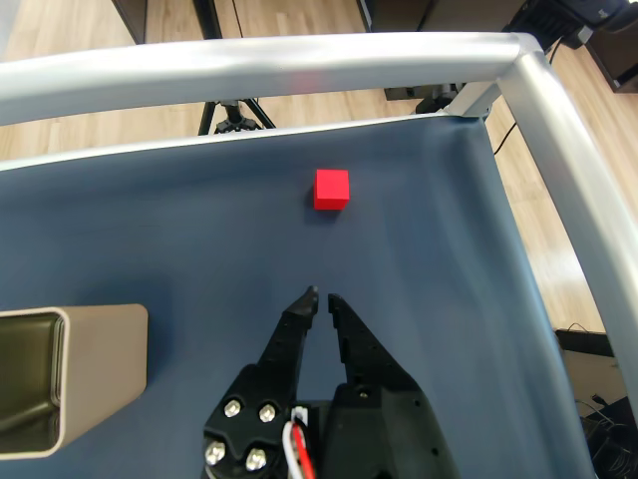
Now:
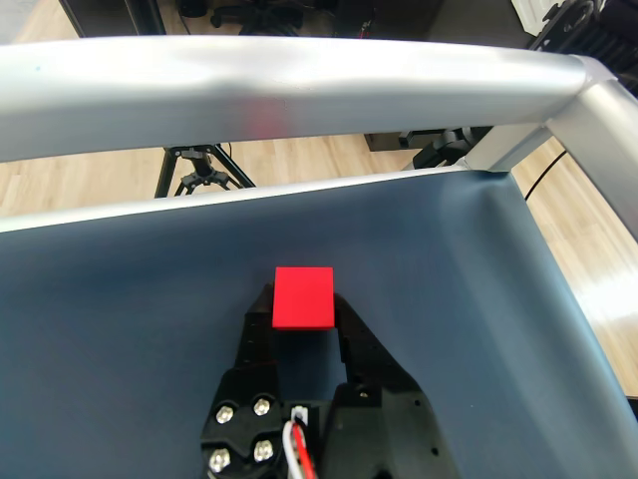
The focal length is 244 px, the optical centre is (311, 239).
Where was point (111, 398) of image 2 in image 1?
[236, 221]
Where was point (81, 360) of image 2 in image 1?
[217, 200]
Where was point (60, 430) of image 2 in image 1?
[210, 234]
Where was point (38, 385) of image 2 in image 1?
[195, 211]
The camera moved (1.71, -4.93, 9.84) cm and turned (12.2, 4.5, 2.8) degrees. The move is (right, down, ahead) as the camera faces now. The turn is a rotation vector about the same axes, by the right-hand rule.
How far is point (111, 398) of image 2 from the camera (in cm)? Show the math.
Same point in image 1: (236, 221)
Lens distortion: small
Corrected for the turn = (236, 221) rotated by (-12.2, -4.5, -2.8) degrees = (214, 278)
Shift in y = 278 - 398 = -120 px
Pixels from centre = 278 - 239 = 39 px
Depth = (focal length × move down - pixels from centre × move ahead) / shift = (244 × (-4.93) - 39 × 9.84) / (-120) = (-1202.92 - 383.76) / (-120) = -1586.68 / (-120) = 13.2 cm
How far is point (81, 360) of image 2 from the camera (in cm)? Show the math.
Same point in image 1: (217, 200)
Lens distortion: small
Corrected for the turn = (217, 200) rotated by (-12.2, -4.5, -2.8) degrees = (195, 257)
Shift in x = 195 - 81 = 114 px
Pixels from centre = 195 - 311 = -116 px
Depth = (focal length × move right - pixels from centre × move ahead) / shift = (244 × 1.71 - (-116) × 9.84) / 114 = (417.24 - (-1141.44)) / 114 = 1558.68 / 114 = 13.7 cm
